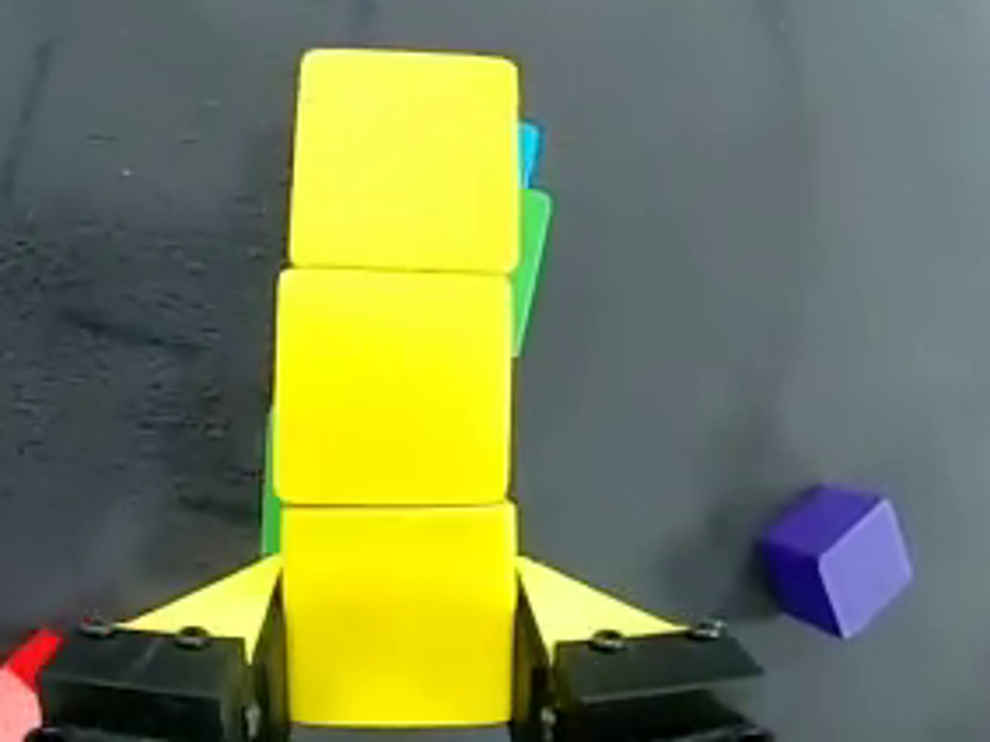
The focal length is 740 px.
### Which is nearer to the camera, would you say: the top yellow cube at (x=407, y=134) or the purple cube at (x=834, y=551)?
top yellow cube

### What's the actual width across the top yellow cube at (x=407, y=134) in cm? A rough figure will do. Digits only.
3

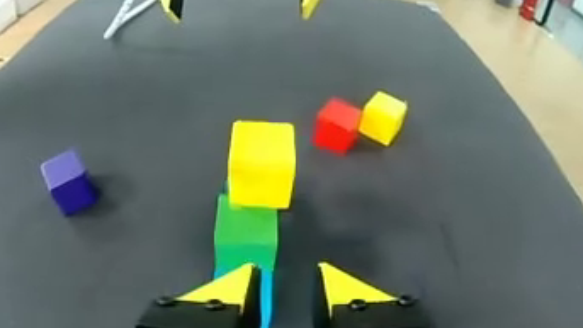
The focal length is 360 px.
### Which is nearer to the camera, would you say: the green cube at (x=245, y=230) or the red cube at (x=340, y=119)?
green cube

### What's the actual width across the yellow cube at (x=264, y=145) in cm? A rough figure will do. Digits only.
3

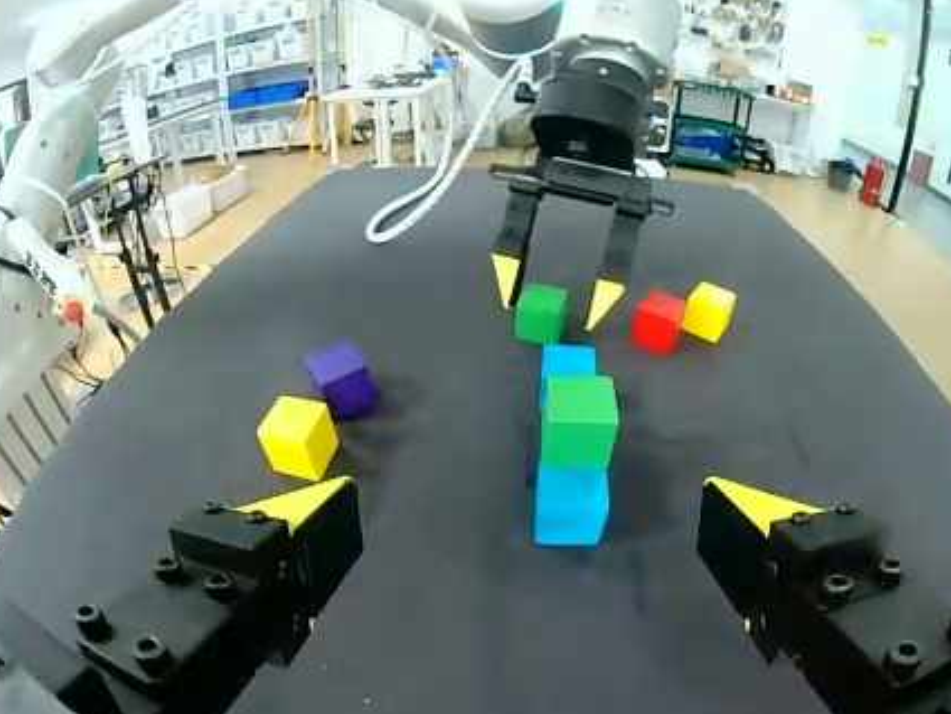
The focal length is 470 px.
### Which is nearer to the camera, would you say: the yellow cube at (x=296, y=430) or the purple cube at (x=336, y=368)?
yellow cube

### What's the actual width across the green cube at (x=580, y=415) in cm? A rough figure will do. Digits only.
3

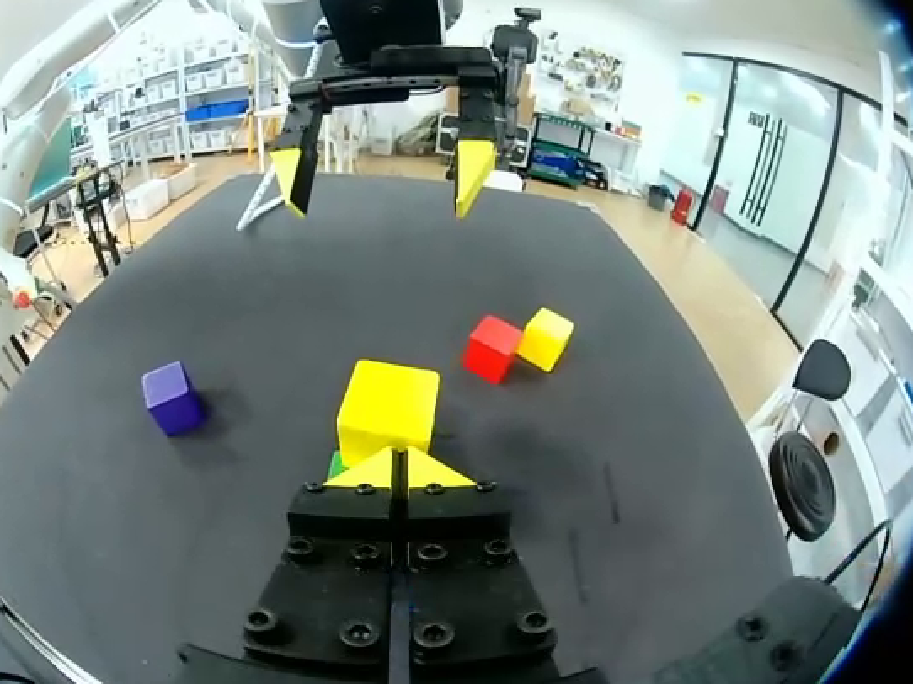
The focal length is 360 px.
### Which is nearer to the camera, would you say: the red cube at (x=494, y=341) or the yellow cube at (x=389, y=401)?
yellow cube

